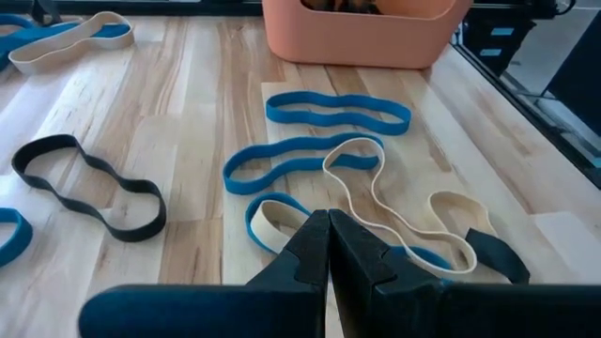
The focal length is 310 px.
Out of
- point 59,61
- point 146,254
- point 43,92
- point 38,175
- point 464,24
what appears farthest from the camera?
point 464,24

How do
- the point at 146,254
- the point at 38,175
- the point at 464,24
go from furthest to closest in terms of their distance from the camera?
the point at 464,24 > the point at 38,175 > the point at 146,254

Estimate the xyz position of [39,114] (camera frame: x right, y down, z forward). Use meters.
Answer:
(-0.270, -0.059, 0.310)

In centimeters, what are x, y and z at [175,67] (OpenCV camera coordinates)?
(-16.3, -13.4, 38.7)

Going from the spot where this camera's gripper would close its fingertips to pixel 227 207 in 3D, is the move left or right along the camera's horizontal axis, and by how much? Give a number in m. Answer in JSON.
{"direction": "left", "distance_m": 0.071}

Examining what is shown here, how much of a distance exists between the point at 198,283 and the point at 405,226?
16.4 centimetres

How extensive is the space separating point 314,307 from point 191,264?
7.99 inches

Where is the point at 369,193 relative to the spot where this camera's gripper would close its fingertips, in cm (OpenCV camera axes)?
(4.9, 0.1, 16.0)

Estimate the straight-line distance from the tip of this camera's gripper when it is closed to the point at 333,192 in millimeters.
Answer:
160

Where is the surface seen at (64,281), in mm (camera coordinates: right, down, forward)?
(-159, 73, 201)

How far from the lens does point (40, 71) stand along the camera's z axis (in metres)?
0.356

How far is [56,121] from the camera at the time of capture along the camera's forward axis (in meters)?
0.304

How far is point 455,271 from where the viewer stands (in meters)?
0.199

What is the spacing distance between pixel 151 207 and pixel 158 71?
21.1cm

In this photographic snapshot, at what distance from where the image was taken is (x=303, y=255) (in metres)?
0.069

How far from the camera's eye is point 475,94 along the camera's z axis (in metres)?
0.394

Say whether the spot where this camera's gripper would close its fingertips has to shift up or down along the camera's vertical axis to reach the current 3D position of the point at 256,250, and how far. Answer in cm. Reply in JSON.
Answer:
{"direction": "down", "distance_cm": 3.9}

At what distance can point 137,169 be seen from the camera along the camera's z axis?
27.0cm

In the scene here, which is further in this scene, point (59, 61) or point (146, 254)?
point (59, 61)

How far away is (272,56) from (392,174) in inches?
9.66

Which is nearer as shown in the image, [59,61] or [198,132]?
[198,132]

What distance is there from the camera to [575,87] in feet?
5.719

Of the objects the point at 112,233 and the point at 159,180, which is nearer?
the point at 112,233

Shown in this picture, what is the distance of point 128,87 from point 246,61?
149 millimetres

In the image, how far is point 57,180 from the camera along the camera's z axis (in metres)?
0.255

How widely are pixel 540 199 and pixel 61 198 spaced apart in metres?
0.413

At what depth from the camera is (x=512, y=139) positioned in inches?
13.24
